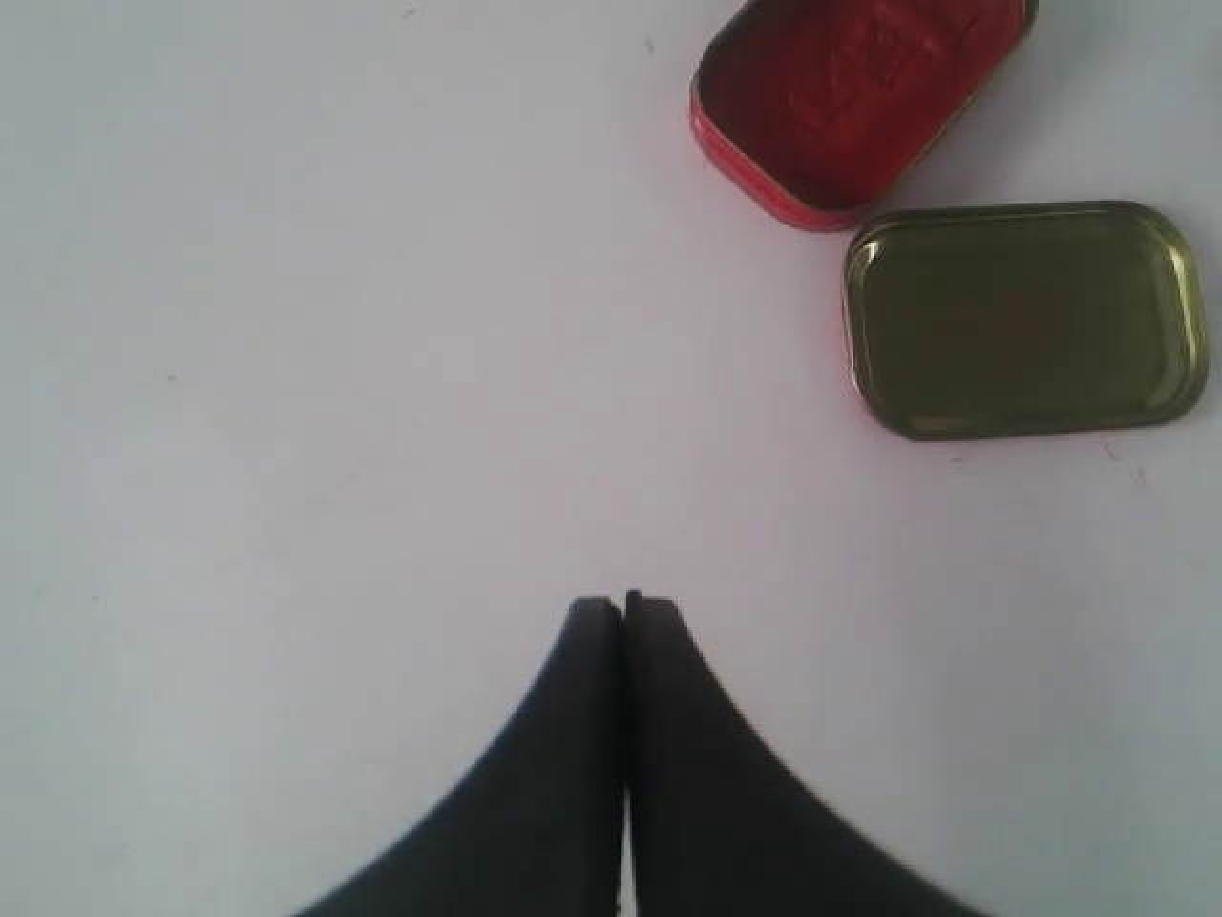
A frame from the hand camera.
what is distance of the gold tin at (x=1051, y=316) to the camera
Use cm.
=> 34.2 cm
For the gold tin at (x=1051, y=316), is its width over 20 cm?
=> no
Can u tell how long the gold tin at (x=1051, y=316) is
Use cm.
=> 12.9 cm
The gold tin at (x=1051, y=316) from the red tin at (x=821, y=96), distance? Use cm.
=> 11.5 cm
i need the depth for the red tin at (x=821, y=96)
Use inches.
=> 13.4 in
